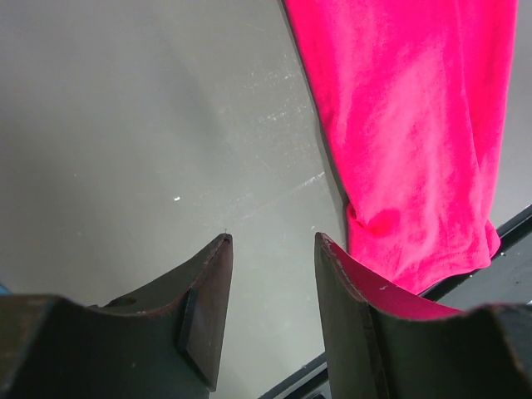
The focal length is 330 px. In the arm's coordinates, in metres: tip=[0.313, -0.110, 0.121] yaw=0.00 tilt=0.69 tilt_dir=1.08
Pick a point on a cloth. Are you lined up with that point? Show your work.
Cloth: at (409, 75)
Going straight down, the gripper lands at: (222, 189)
Error right in the picture ≈ 0.152 m
Error up in the picture ≈ 0.085 m
Picture right, in the arm's axes = (cos(yaw), sin(yaw)) = (cos(0.00), sin(0.00)) = (1.000, 0.000)
Picture up, in the arm's axes = (-sin(yaw), cos(yaw)) = (0.000, 1.000)
Move = error right * picture right + error up * picture up = 0.152 * (1.000, 0.000) + 0.085 * (0.000, 1.000) = (0.152, 0.085) m
Target = tip + move = (0.313, -0.110) + (0.152, 0.085) = (0.465, -0.025) m
Distance to move = sqrt(0.152^2 + 0.085^2) = 0.174 m
Lined up (within 0.02 m)? 0.174 >= 0.02, so no
